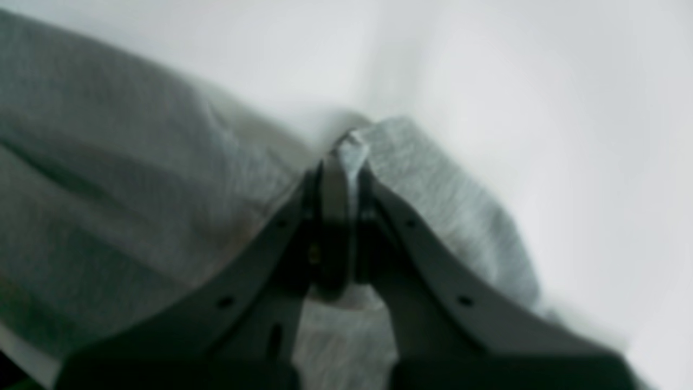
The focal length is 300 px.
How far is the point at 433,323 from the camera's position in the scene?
6.2 cm

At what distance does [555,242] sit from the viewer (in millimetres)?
210

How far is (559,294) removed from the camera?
21.0 centimetres

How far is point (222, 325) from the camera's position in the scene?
53 millimetres

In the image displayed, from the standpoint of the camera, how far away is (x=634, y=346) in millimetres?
215

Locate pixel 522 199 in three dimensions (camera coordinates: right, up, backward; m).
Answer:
(0.124, -0.003, -0.210)

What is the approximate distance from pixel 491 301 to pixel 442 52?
7.98 inches

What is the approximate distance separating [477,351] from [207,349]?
1.77 inches

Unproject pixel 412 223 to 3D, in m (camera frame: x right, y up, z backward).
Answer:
(0.018, -0.008, -0.084)

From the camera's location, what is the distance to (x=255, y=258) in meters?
0.072

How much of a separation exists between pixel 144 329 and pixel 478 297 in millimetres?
62

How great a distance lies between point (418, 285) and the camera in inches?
2.62

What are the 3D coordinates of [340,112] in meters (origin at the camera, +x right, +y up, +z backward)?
(-0.004, 0.055, -0.198)

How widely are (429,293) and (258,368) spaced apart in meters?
0.037

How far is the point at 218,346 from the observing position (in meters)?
0.051

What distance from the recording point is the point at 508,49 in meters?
0.218

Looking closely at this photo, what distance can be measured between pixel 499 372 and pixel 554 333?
0.019m

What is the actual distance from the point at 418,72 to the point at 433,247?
17.1 centimetres
